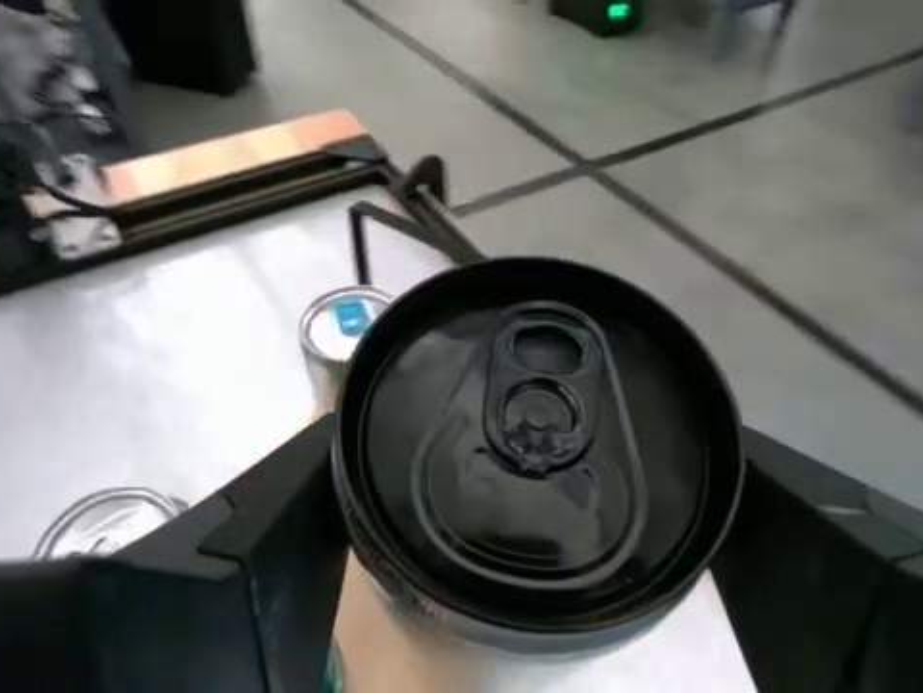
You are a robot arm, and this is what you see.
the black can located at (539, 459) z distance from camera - 8.6 cm.
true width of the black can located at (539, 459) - 5.7 cm.
